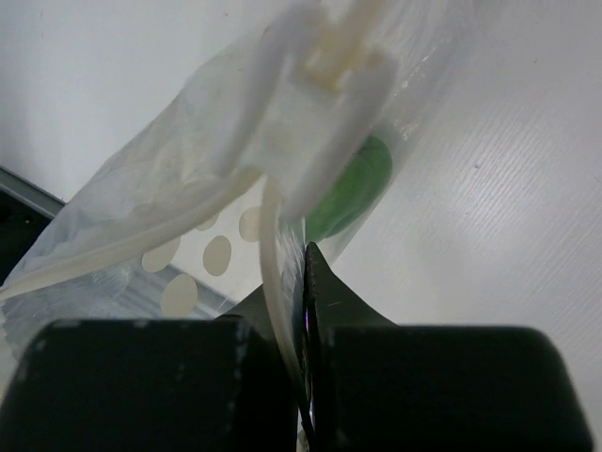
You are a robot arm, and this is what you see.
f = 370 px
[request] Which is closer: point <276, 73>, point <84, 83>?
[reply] Point <276, 73>
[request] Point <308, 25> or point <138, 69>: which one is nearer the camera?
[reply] Point <308, 25>
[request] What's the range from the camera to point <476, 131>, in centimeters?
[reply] 28.8 cm
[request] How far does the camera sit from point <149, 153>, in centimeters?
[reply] 39.0 cm
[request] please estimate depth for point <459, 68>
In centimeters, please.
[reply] 27.8 cm
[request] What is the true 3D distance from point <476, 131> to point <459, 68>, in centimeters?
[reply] 4.9 cm
